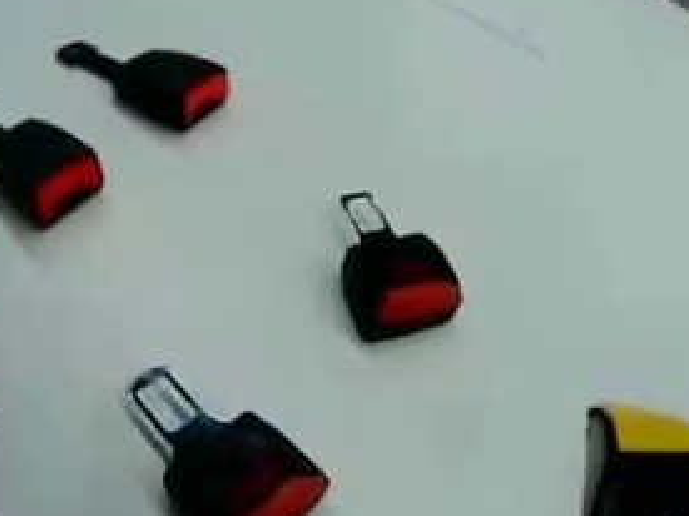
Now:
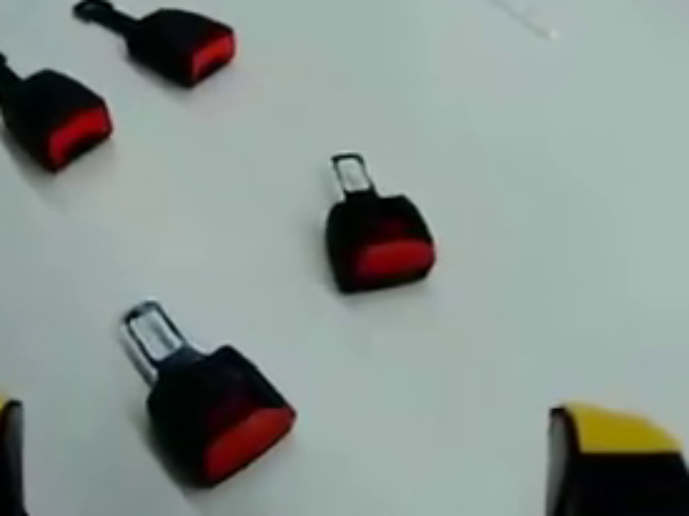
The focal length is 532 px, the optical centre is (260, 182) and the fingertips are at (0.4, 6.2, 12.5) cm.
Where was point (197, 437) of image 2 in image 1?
[223, 514]
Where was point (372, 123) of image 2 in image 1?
[375, 158]
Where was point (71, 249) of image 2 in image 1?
[67, 311]
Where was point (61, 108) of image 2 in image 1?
[48, 160]
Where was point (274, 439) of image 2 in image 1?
[306, 509]
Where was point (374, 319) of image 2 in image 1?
[400, 366]
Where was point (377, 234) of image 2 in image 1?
[398, 276]
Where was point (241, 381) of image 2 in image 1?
[266, 449]
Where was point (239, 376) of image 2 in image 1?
[263, 444]
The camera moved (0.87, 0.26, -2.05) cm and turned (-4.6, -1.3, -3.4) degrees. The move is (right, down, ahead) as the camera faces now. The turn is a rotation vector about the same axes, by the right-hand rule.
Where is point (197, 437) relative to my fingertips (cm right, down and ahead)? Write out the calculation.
In image 1: (223, 514)
Lens distortion: too large to triangulate
Depth ≈ 19.2 cm
Right of the camera ≈ -2.5 cm
Down from the camera ≈ 10.1 cm
From the fingertips = (right, down, depth) - fingertips = (-2.5, 10.1, 19.2) - (0.4, 6.2, 12.5) = (-2.9, 3.9, 6.7) cm
Between the fingers? no
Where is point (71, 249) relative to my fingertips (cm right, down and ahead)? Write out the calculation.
In image 1: (67, 311)
Lens distortion: too large to triangulate
Depth ≈ 27.2 cm
Right of the camera ≈ -10.2 cm
Down from the camera ≈ 3.6 cm
From the fingertips = (right, down, depth) - fingertips = (-10.2, 3.6, 27.2) - (0.4, 6.2, 12.5) = (-10.6, -2.6, 14.7) cm
Between the fingers? no
